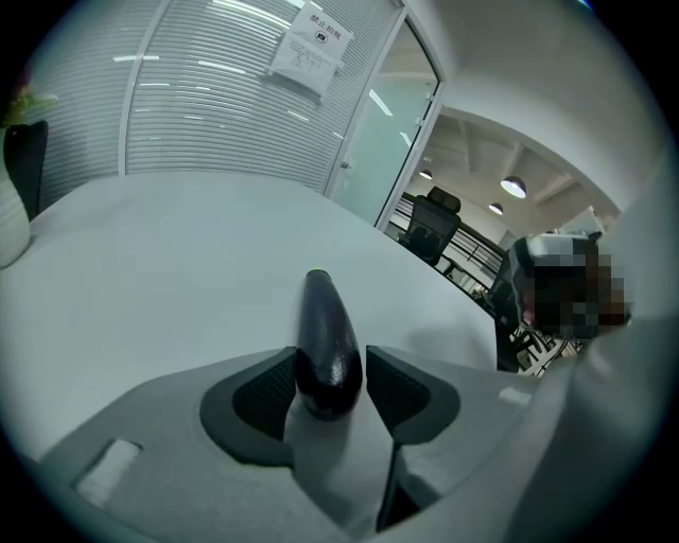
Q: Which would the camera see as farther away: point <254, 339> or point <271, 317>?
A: point <271, 317>
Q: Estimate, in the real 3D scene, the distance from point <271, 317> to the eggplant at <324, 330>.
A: 69mm
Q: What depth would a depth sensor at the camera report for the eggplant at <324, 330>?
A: 103mm
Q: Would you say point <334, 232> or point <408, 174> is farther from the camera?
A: point <408, 174>
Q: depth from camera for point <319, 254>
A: 272mm
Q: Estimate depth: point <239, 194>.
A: 385mm
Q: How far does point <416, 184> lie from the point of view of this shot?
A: 4862mm
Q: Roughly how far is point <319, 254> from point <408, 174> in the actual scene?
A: 1877mm
